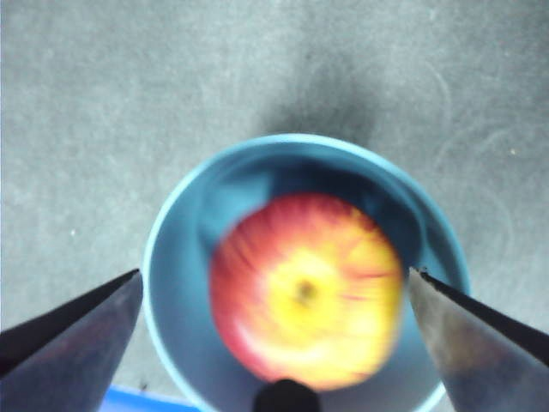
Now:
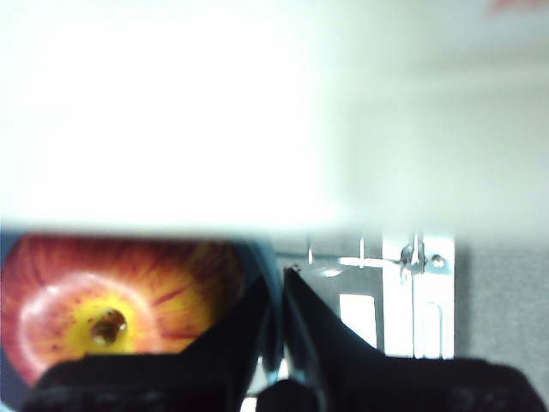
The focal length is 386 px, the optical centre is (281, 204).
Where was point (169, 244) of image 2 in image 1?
moved
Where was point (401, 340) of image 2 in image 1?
out of view
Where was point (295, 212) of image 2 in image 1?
out of view
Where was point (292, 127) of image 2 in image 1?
out of view
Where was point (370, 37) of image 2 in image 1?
out of view
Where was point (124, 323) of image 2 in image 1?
moved
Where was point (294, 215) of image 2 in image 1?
out of view
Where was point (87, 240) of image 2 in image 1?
moved
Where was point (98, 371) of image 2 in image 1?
on the gripper
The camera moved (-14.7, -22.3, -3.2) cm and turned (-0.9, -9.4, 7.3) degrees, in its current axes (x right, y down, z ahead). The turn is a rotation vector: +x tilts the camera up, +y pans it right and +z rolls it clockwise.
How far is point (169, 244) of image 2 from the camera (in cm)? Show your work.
Same point in image 1: it moved, so can't triangulate
Estimated depth: about 11.2 cm
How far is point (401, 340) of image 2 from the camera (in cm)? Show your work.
Same point in image 1: out of view, so can't triangulate
Estimated depth: about 24.3 cm
